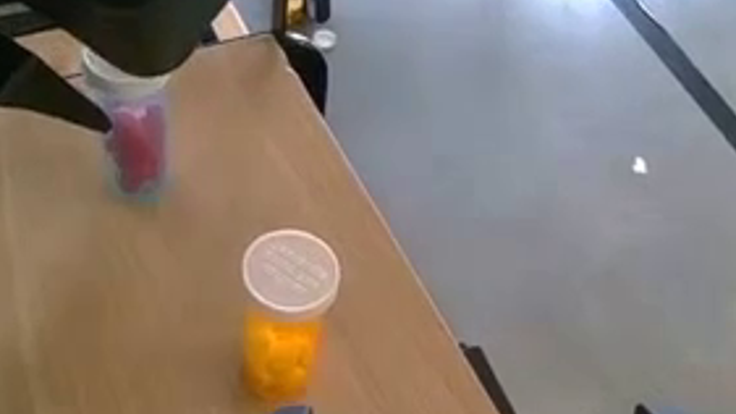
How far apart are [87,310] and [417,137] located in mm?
1423

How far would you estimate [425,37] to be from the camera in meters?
1.852

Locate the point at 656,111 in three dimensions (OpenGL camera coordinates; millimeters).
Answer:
(623, 204, -1830)

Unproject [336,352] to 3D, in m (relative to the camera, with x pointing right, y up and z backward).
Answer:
(-0.010, -0.049, -0.283)

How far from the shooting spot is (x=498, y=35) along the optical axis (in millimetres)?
1890

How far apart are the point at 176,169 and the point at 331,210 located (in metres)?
0.059

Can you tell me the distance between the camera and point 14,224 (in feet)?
0.963

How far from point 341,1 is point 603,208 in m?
0.716

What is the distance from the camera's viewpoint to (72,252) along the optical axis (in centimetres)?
29.0

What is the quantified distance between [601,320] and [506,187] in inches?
12.58

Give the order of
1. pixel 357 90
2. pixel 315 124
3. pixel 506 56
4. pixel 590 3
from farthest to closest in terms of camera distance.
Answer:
1. pixel 590 3
2. pixel 506 56
3. pixel 357 90
4. pixel 315 124

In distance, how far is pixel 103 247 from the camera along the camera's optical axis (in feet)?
0.962

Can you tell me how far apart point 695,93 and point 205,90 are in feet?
5.731

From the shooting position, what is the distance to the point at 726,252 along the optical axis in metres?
1.629

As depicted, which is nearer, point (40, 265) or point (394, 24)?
point (40, 265)

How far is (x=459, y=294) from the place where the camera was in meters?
1.480

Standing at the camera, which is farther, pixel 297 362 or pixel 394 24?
pixel 394 24

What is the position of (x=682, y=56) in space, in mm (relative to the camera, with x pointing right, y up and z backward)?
(724, 343, -1956)

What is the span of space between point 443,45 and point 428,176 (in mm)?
364

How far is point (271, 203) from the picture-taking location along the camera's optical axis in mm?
315

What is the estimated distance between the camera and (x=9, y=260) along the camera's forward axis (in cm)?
28.5

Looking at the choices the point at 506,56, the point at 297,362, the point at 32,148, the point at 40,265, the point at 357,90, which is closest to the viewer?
the point at 297,362

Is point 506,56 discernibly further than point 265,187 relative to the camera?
Yes
